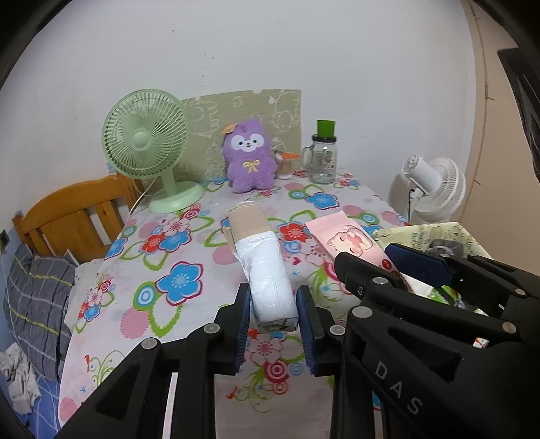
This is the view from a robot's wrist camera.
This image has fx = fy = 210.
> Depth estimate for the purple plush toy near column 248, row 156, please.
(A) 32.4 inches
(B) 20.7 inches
(B)
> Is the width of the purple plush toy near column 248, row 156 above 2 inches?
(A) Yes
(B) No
(A)
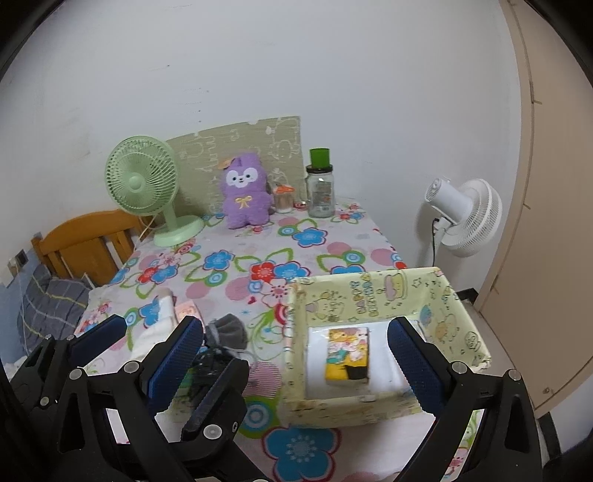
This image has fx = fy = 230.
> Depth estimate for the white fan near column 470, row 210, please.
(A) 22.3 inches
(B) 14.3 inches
(A)
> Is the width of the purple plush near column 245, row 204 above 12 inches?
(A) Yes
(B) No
(B)
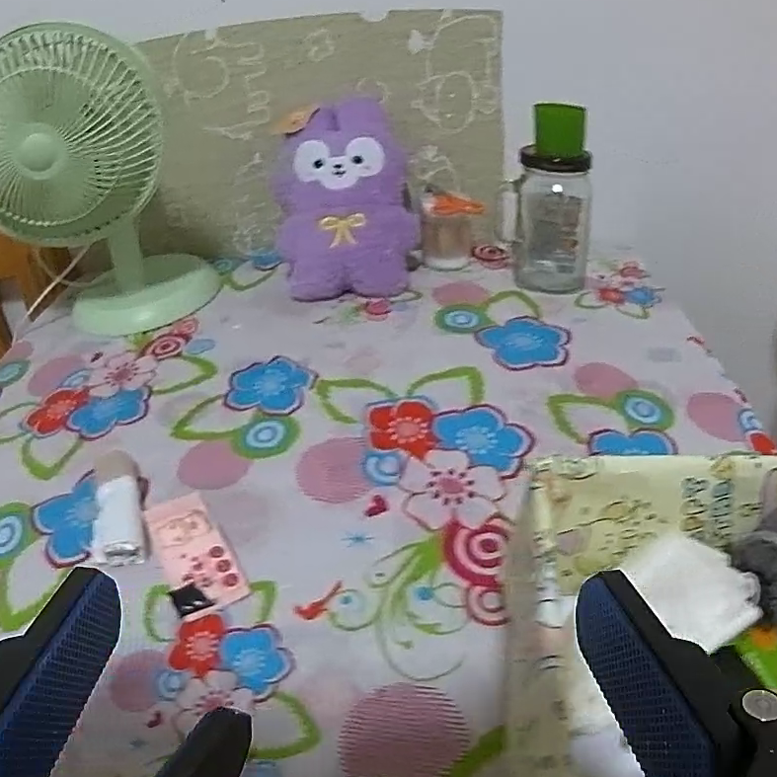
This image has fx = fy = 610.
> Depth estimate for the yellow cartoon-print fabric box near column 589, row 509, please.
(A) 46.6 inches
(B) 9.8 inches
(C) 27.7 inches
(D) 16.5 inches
(B)
